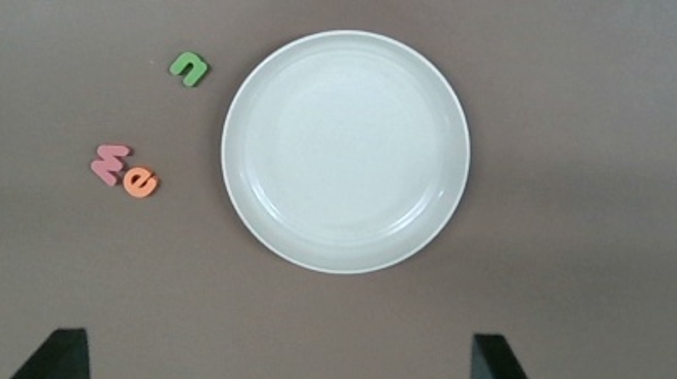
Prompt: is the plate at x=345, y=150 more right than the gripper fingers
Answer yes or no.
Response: yes

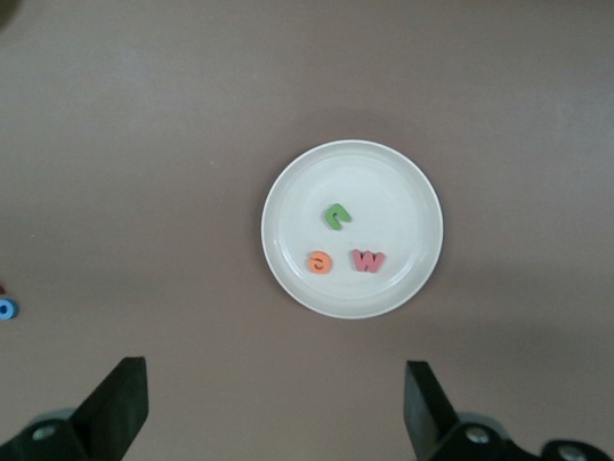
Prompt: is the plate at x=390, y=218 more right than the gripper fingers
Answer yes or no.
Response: yes

